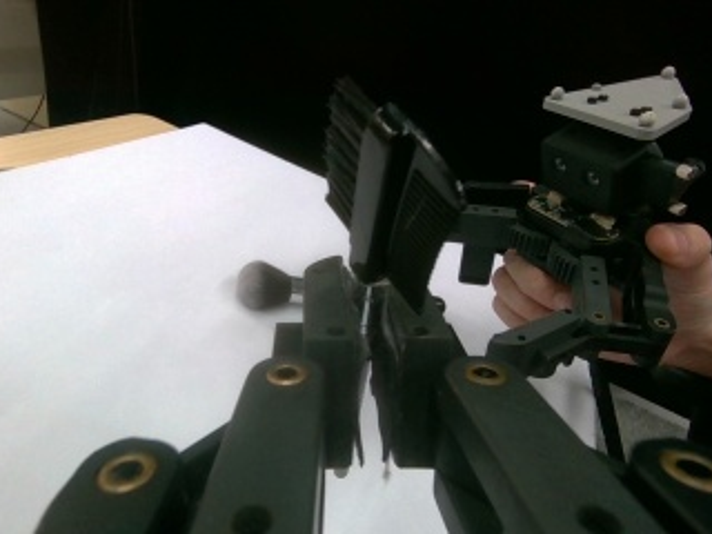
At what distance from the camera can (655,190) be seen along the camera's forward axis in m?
0.224

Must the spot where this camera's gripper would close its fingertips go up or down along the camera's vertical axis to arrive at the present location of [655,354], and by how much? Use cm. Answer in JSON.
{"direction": "down", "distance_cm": 2.7}

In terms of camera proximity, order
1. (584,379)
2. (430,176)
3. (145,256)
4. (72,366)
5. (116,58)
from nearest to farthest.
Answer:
1. (430,176)
2. (72,366)
3. (145,256)
4. (584,379)
5. (116,58)

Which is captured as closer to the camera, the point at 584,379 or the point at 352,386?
the point at 352,386

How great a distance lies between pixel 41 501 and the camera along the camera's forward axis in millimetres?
192

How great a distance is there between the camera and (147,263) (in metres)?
0.343

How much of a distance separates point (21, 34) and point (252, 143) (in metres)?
0.895

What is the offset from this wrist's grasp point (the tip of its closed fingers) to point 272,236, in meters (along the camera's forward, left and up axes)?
(0.312, 0.074, 0.034)

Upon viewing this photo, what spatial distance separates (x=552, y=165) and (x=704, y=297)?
0.102 meters

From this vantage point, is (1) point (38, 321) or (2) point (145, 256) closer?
(1) point (38, 321)

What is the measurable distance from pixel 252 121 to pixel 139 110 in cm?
42.8

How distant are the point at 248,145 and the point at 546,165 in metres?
0.414

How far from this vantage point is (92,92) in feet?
4.136

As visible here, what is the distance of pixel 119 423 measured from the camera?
232 mm

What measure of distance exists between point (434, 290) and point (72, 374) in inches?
11.44

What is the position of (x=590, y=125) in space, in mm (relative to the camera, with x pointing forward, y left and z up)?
(235, -109, 66)

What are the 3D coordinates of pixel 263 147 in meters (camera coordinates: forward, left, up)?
(1.226, 0.240, 0.306)

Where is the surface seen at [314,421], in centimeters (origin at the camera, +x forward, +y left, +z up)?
(6.2, 0.5, -2.0)

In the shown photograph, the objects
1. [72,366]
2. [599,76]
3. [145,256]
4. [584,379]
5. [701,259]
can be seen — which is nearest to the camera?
[701,259]

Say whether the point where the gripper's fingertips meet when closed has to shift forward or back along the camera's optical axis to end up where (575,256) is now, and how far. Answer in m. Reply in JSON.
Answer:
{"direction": "forward", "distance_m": 0.125}

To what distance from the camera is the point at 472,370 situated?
74 mm

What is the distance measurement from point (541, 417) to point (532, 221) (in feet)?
0.681

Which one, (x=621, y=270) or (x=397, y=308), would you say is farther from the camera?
(x=621, y=270)

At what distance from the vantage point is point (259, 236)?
419 mm

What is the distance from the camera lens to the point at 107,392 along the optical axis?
0.245 meters

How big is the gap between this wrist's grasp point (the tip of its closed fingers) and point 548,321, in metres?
0.113

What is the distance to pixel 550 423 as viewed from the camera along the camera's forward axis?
6.3 cm
